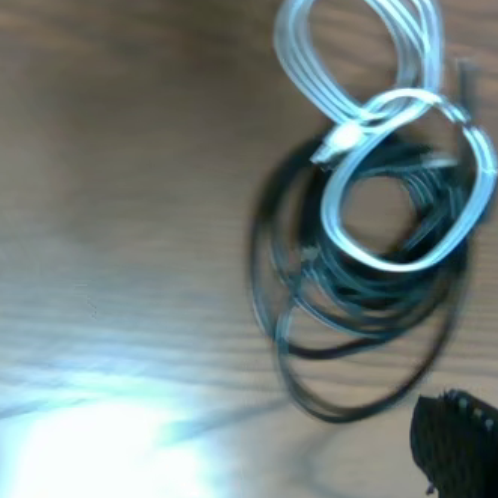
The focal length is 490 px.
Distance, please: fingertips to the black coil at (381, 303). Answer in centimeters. 21.3 cm
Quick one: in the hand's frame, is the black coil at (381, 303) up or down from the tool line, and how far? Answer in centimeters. down 8.0 cm
